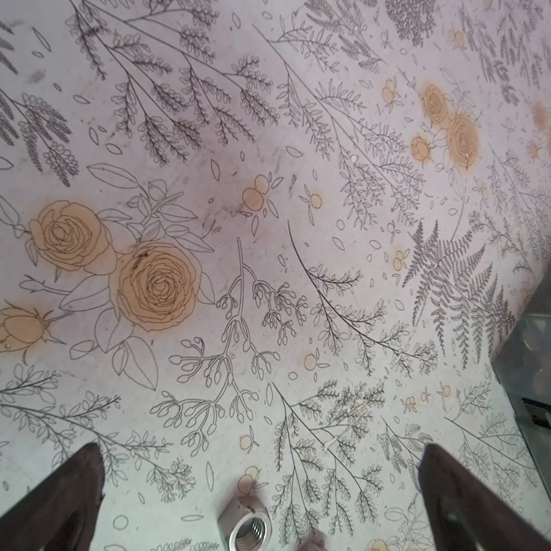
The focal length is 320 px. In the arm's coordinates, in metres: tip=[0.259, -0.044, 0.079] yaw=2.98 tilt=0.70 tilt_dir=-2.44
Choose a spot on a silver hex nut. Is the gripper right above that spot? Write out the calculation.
Silver hex nut: at (246, 523)
Where the gripper would land: (188, 394)
Offset right in the picture ≈ 0.031 m
Offset up in the picture ≈ -0.065 m
Picture right, in the arm's axes = (cos(yaw), sin(yaw)) = (cos(2.98), sin(2.98)) = (-0.987, 0.161)
Picture up, in the arm's axes = (-sin(yaw), cos(yaw)) = (-0.161, -0.987)
Move = offset right · picture right + offset up · picture up = 0.031 · (-0.987, 0.161) + (-0.065) · (-0.161, -0.987) = (-0.020, 0.069) m
Goal = tip + move = (0.259, -0.044) + (-0.020, 0.069) = (0.239, 0.025) m
Distance to move = √((-0.020)² + 0.069²) = 0.072 m
Lined up (within 0.02 m)? 0.072 ≥ 0.02, so no
